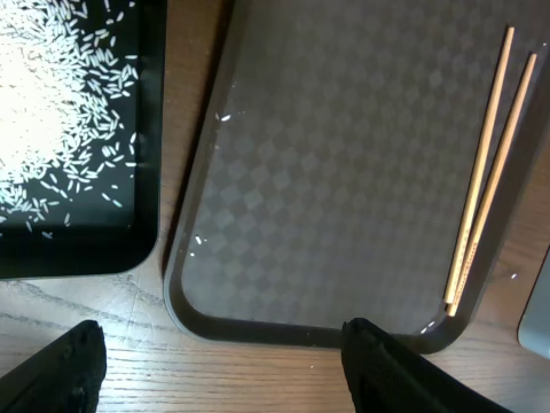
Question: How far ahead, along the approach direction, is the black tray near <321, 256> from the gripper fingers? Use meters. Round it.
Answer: 0.18 meters

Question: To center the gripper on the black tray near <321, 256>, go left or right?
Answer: right

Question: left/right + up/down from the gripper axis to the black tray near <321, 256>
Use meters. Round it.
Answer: right 0.08 meters and down 0.09 meters

